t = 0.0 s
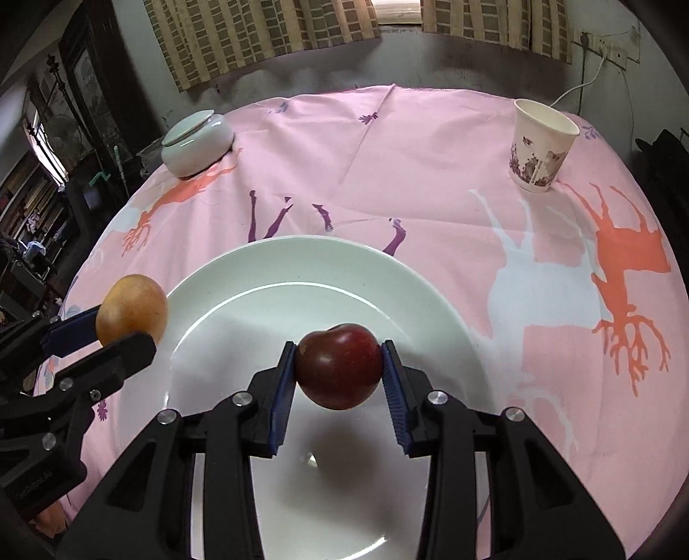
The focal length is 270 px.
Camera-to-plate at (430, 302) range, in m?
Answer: 0.143 metres
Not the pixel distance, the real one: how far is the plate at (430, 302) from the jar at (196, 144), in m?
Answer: 0.417 metres
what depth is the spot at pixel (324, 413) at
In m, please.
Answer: 0.145 metres
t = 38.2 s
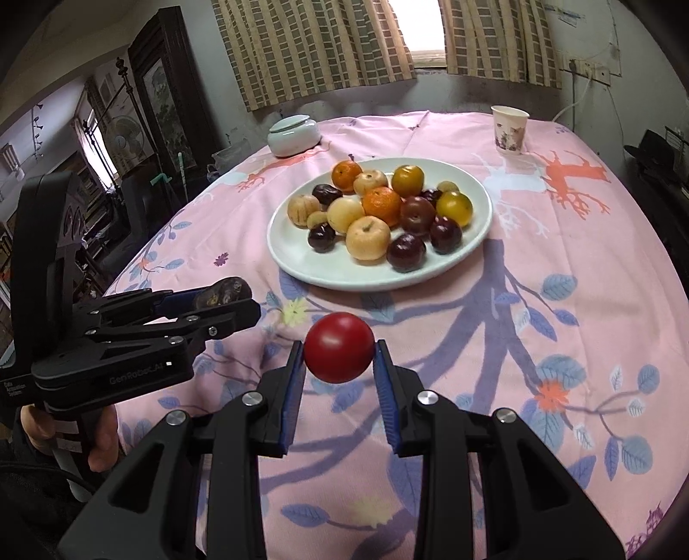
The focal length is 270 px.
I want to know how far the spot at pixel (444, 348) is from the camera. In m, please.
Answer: 0.184 metres
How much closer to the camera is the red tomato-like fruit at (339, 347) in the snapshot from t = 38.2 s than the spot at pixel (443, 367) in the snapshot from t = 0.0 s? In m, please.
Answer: 0.023 metres
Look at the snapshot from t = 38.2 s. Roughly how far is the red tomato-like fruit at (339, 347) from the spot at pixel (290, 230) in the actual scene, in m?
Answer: 0.242 metres
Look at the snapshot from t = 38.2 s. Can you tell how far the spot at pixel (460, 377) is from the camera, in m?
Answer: 0.164 metres
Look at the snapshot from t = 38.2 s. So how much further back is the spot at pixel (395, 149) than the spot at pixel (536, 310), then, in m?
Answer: 0.304 metres
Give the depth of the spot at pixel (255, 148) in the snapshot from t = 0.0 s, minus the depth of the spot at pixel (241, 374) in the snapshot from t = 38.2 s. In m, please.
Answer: 0.152 metres
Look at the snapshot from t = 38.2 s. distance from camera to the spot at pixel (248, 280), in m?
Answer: 0.293 metres
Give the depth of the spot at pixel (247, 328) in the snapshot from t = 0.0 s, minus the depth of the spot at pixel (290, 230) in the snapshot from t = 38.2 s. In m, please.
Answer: -0.138 metres
